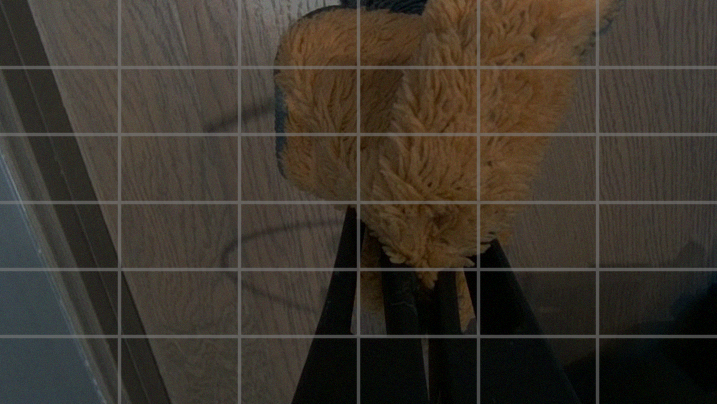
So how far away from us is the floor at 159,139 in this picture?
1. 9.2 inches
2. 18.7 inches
2. 18.7 inches
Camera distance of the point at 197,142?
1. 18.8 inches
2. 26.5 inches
1. 18.8 inches
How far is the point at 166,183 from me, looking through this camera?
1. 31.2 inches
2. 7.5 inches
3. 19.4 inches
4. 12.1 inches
3. 19.4 inches
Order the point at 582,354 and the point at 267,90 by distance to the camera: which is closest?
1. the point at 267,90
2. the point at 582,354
1. the point at 267,90
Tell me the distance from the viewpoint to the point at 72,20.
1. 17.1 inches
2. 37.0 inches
1. 17.1 inches
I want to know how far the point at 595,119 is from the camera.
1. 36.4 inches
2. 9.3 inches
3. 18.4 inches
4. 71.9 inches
3. 18.4 inches
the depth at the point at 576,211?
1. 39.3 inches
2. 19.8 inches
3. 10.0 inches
2. 19.8 inches
